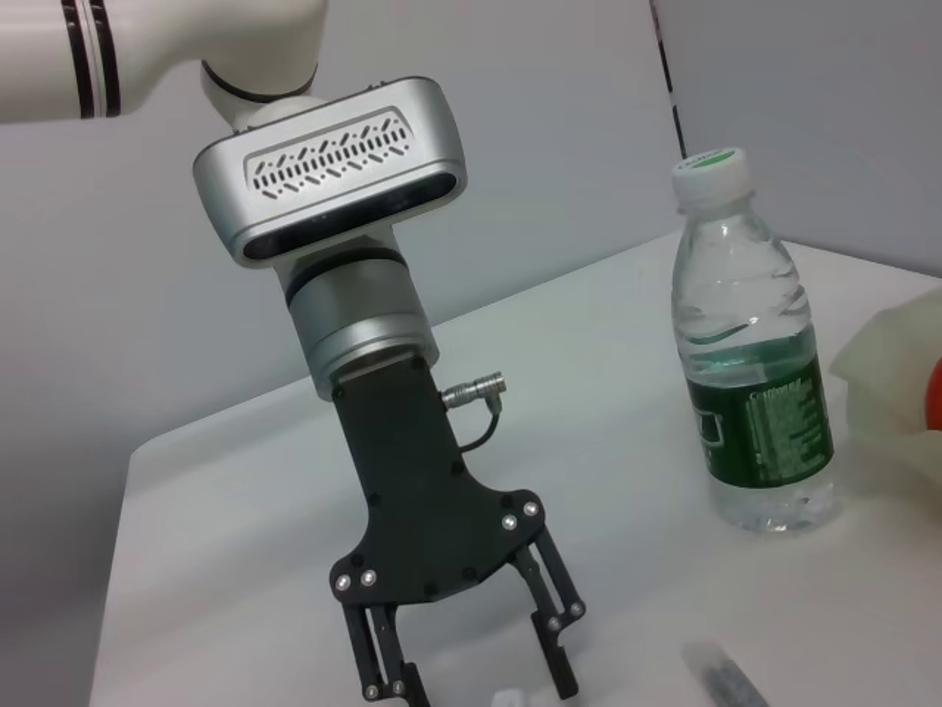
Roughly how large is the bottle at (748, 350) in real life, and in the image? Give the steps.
Actual span: about 17.9 cm
Endpoints: (708, 151), (784, 530)
Apparent span = sqrt((784 - 708)^2 + (530 - 151)^2) = 387 px
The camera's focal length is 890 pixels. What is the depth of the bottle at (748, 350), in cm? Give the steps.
Depth = focal length * actual span / apparent span = 890 * 17.9 / 387 = 41.2 cm
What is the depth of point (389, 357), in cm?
34.5
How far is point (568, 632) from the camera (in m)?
0.405
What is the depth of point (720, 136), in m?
0.822
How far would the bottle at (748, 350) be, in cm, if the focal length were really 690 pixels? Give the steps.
Depth = focal length * actual span / apparent span = 690 * 17.9 / 387 = 31.9 cm
